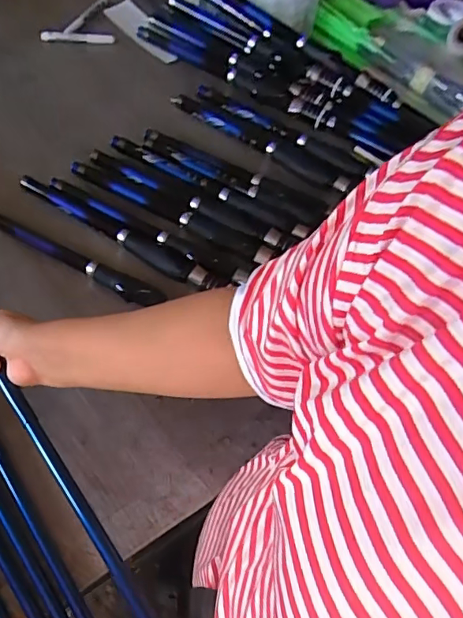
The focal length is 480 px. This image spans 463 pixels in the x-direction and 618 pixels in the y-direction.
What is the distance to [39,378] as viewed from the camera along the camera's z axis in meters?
0.426

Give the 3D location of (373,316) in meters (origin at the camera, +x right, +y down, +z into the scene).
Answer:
(0.064, 0.008, 0.251)

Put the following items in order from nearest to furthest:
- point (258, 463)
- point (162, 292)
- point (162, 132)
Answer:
point (258, 463) → point (162, 292) → point (162, 132)

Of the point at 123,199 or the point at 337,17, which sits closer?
the point at 123,199

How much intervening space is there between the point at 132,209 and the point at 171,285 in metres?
0.133

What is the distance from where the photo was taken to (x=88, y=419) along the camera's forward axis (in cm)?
51.7

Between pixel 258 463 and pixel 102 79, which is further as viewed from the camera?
pixel 102 79

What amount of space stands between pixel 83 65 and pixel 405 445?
0.860 m

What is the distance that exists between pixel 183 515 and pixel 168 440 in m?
0.087

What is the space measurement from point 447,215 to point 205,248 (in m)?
0.455

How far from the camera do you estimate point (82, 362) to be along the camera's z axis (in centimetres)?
41.4

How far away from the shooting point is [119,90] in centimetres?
84.7

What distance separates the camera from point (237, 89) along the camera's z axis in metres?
0.895

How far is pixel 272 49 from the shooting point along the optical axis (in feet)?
3.008

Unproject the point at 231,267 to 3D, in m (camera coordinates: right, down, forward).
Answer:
(-0.007, -0.042, 0.654)

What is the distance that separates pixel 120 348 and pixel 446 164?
26.2 centimetres

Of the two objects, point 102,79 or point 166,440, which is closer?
point 166,440

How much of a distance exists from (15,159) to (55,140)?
0.222 ft

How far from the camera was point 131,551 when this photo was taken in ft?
1.466

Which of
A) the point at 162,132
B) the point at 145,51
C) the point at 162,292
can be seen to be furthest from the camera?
the point at 145,51

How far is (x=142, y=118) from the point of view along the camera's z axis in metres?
0.822

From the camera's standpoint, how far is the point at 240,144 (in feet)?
2.673

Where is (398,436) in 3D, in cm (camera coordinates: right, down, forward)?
(6.8, 5.7, 21.4)
